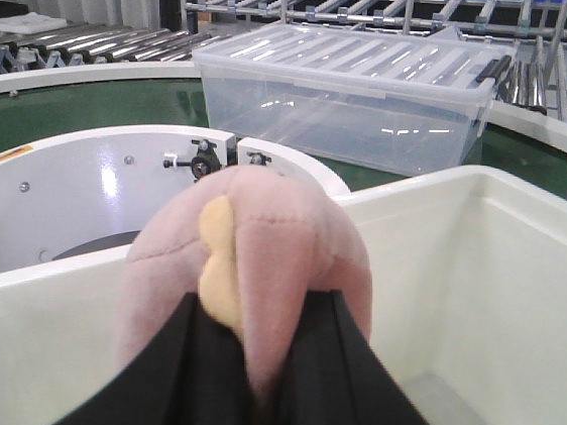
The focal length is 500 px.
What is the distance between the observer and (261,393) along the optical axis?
0.095 meters

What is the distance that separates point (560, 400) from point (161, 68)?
54.37 inches

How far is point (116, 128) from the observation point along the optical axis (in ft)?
3.350

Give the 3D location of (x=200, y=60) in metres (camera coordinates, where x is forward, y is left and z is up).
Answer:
(1.019, 0.172, 0.315)

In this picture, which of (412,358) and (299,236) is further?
(412,358)

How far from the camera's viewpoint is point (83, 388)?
12.88 inches

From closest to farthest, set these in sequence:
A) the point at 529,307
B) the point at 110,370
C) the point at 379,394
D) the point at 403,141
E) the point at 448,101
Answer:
the point at 379,394
the point at 110,370
the point at 529,307
the point at 448,101
the point at 403,141

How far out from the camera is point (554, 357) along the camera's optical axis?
391mm

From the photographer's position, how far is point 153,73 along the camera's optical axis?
1.503 m

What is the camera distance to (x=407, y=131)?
87.1 cm

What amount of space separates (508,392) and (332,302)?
1.294ft

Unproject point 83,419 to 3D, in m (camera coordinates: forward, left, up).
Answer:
(0.072, 0.029, -0.030)

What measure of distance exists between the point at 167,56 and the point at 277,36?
870 millimetres

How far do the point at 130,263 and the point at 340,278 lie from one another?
53 mm

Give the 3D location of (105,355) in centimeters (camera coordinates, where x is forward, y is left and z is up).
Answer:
(32.5, 11.6, -9.4)

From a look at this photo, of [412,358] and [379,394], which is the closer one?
[379,394]

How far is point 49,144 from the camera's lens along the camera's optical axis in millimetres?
934

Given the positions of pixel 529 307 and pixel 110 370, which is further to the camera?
pixel 529 307

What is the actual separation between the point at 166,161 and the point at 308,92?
1.052 ft

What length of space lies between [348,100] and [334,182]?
0.179m

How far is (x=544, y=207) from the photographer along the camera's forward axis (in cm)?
37.7

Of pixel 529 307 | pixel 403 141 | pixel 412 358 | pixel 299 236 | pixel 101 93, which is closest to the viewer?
pixel 299 236

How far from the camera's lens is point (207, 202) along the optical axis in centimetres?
12.0
